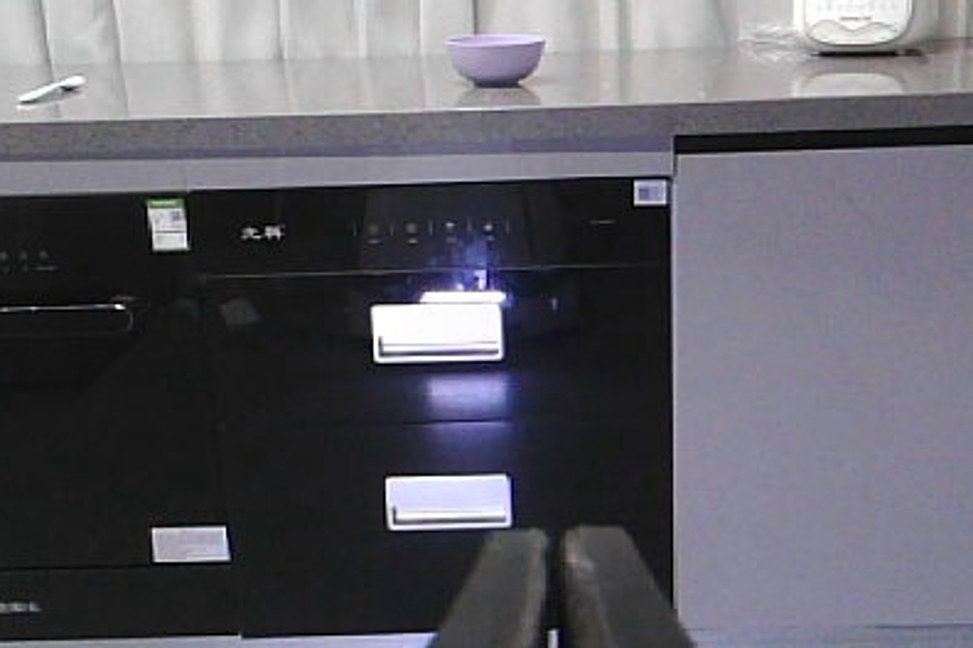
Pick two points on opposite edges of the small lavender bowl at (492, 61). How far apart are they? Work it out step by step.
Actual size ≈ 11.1 cm
Endpoints: (453, 61), (539, 61)
Size in pixels = 539 − 453 = 86 px
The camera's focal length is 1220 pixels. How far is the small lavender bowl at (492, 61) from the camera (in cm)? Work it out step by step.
Distance from the camera = focal length × actual size ÷ size in pixels = 1220 × 11.1 ÷ 86 = 157.5 cm
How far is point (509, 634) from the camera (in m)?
0.094
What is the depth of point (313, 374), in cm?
154.0
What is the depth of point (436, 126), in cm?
141.8
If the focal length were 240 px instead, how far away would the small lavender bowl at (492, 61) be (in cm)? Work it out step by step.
Distance from the camera = focal length × actual size ÷ size in pixels = 240 × 11.1 ÷ 86 = 31.0 cm
